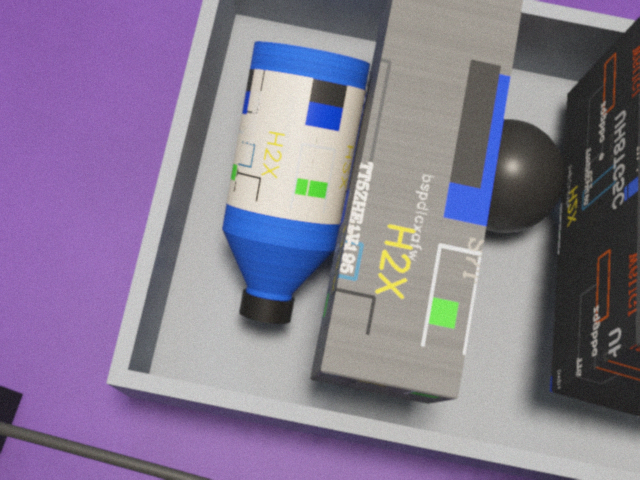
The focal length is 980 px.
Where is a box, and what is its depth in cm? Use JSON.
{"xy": [418, 199], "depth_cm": 47.6}
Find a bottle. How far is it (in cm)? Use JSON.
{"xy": [291, 170], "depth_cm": 51.1}
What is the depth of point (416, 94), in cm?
48.7
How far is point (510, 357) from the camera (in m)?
0.580
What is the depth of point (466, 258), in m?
0.473
